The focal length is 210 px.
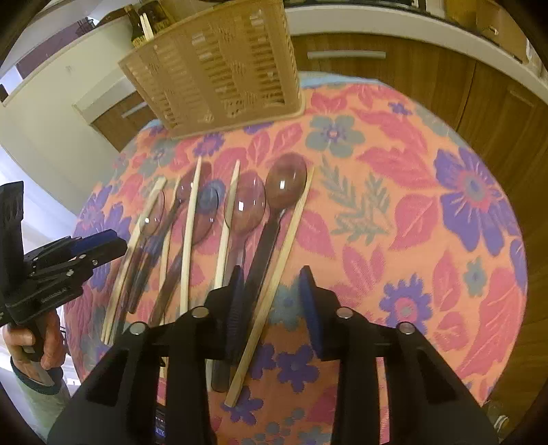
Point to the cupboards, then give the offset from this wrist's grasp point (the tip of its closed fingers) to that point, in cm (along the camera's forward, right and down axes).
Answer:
(411, 79), offset (14.5, 27.3, -32.2)

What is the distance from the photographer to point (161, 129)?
286 mm

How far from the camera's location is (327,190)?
16.3 cm

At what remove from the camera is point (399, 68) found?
0.262m

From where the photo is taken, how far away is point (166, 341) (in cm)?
6.4

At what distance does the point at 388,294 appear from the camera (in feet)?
0.386

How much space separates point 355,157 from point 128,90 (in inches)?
20.02

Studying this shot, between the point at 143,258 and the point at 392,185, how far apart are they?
23.7 cm

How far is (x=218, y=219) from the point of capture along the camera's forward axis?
175 millimetres

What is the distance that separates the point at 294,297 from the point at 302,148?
0.434ft

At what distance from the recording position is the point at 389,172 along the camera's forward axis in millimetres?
156

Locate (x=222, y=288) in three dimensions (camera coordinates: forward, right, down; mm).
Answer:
(96, -24, 31)

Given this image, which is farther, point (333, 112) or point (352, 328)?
point (333, 112)

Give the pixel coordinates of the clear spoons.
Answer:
(247, 202)

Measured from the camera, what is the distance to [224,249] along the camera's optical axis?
0.157m

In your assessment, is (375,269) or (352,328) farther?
(375,269)

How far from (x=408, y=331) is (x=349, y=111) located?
0.220 meters

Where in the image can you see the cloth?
(394,192)

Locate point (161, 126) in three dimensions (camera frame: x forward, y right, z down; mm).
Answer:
(290, -187, -162)

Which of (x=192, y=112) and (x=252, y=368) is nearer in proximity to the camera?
(x=252, y=368)

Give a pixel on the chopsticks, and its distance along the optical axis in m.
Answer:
[188, 236], 0.160 m
